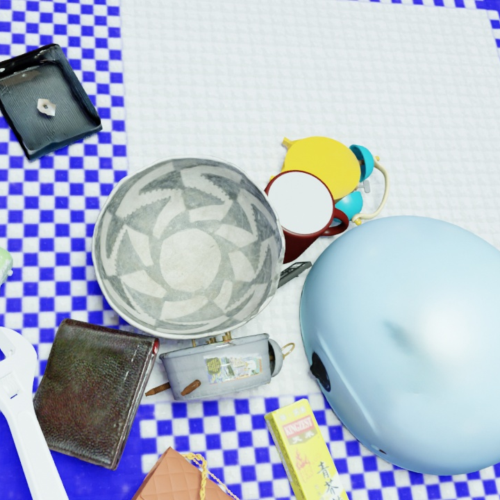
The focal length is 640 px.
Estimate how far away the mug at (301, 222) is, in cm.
66.2
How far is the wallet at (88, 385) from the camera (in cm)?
57.7
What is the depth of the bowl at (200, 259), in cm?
61.5
